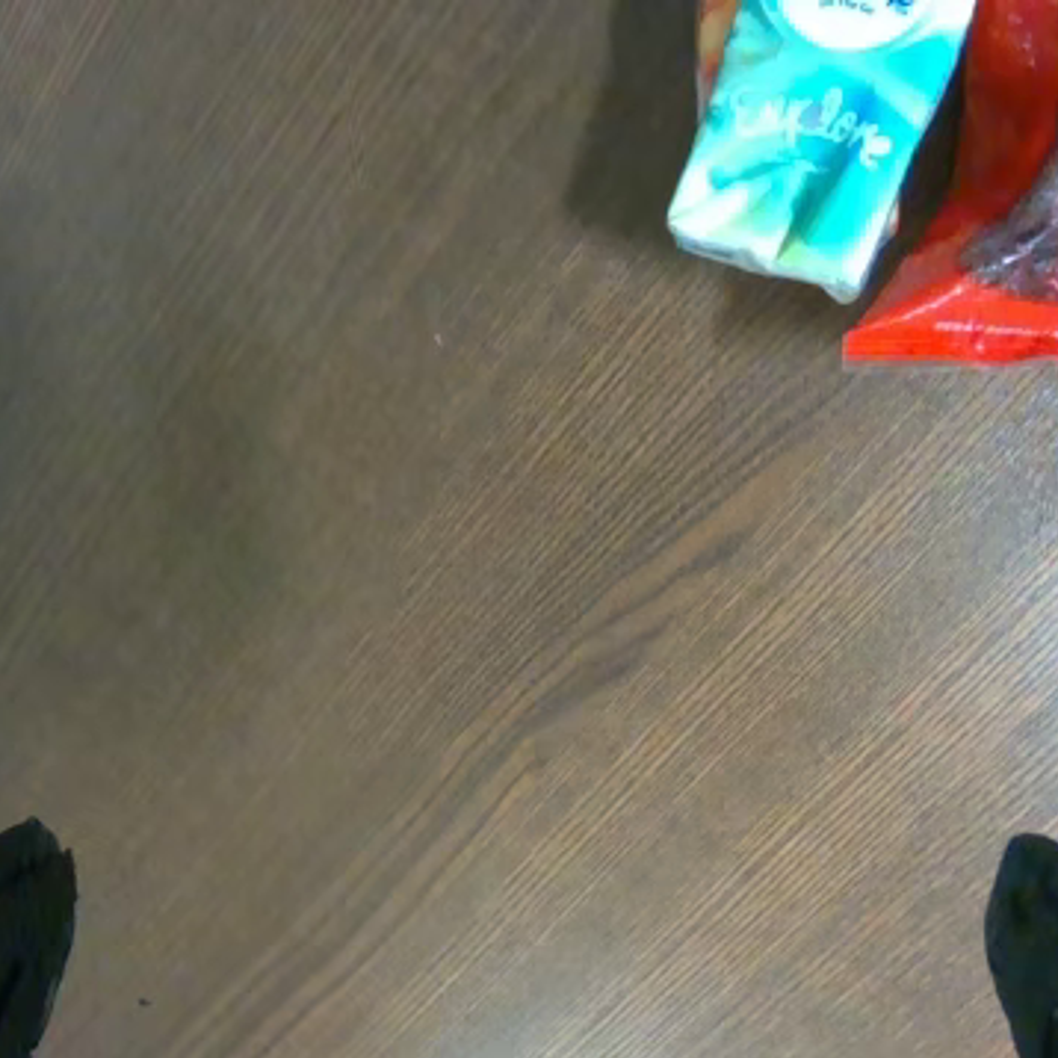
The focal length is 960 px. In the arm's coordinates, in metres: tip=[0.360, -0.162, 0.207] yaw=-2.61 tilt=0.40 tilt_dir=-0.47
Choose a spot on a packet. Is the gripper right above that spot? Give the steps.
Packet: pixel (826, 78)
Where the gripper would land: (679, 577)
Gap right in the picture: about 0.037 m
Gap up in the picture: about 0.132 m
Picture right, in the arm's axes = (cos(yaw), sin(yaw)) = (cos(-2.61), sin(-2.61)) = (-0.862, -0.507)
Picture up, in the arm's axes = (-sin(yaw), cos(yaw)) = (0.507, -0.862)
Move = gap right * picture right + gap up * picture up = 0.037 * (-0.862, -0.507) + 0.132 * (0.507, -0.862) = (0.035, -0.133) m
Goal = tip + move = (0.360, -0.162) + (0.035, -0.133) = (0.395, -0.295) m
Distance to move = sqrt(0.035^2 + (-0.133)^2) = 0.138 m
Lined up (within 0.02 m)? 0.138 >= 0.02, so no
